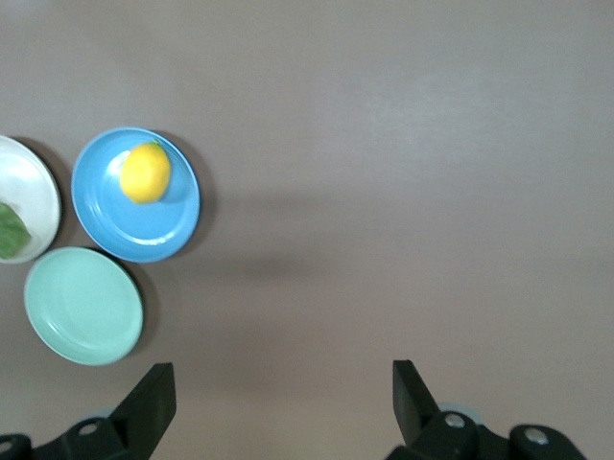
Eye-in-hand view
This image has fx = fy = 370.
- Test item: indicate whether the lemon is located left or right of the gripper.
a: right
b: left
- b
- how far up or down should you move the gripper, in its own frame, to line up on the lemon?
a: up: 10.3 cm
b: down: 10.3 cm
- a
- how far is the lemon in front of gripper along the direction its pointing
a: 35.3 cm
b: 54.3 cm
- a
